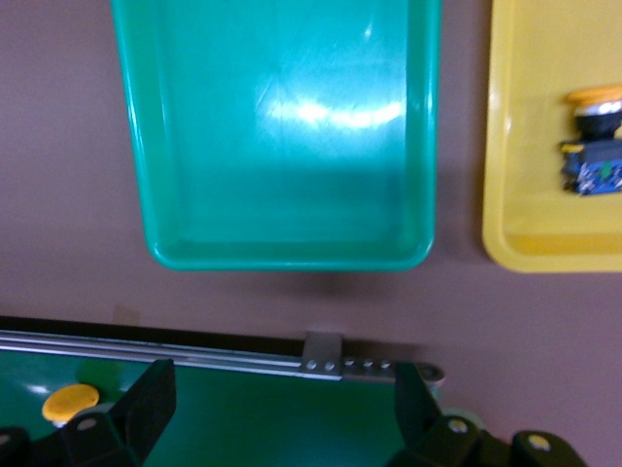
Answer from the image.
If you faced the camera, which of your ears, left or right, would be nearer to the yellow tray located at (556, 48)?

Left.

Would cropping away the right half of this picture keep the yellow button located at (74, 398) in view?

Yes.

